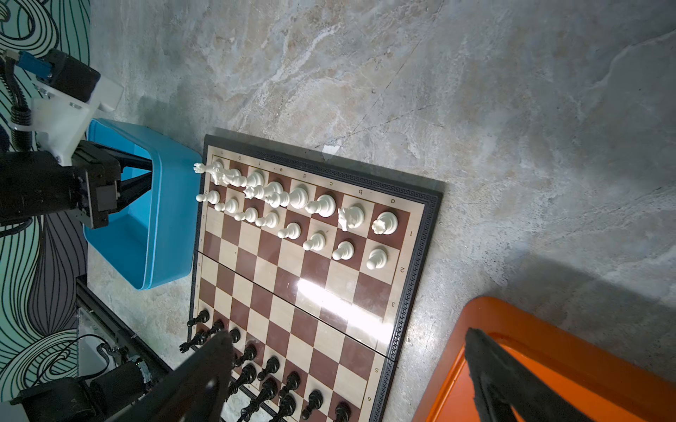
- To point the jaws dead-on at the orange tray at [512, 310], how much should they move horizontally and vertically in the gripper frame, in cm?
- You'd move 12.3 cm right and 5.4 cm down.
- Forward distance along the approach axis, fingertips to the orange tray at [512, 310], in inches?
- About 2.4 in along the axis.
